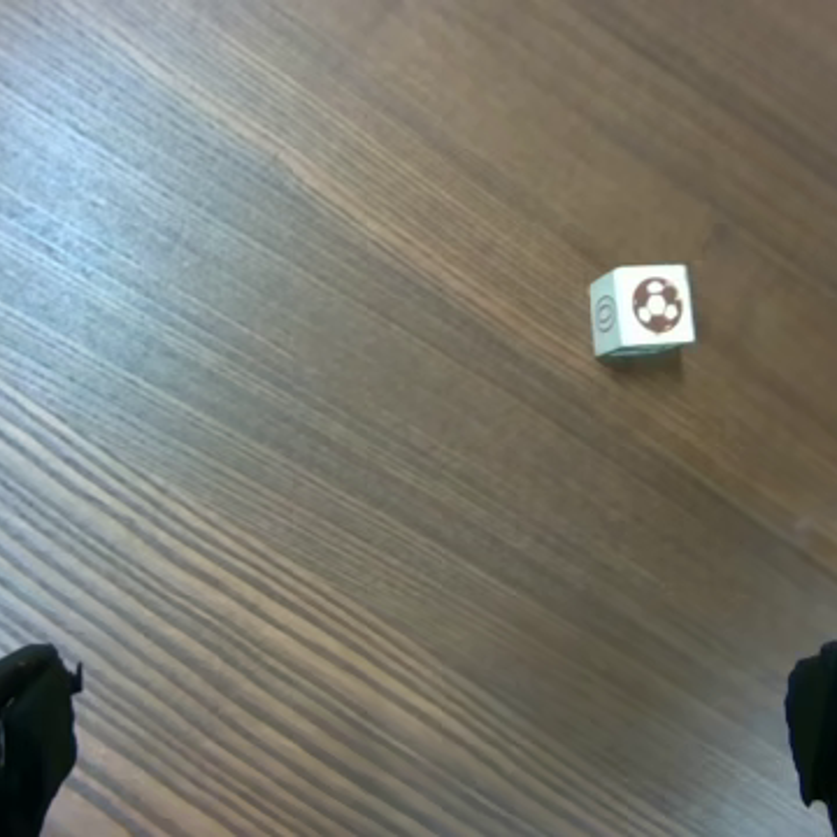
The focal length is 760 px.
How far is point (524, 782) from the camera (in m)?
0.293
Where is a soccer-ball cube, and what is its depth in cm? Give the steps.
Position in the image: (640, 294)
Edge pixels: (593, 315), (690, 305)
Size in pixels = sqrt((690 - 593)**2 + (315 - 305)**2) = 98 px
True size ~ 3.7 cm
Depth = focal length * true size / size in pixels = 760 * 3.7 / 98 = 28.7 cm
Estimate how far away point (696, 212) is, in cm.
32.7
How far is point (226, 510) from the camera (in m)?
0.279
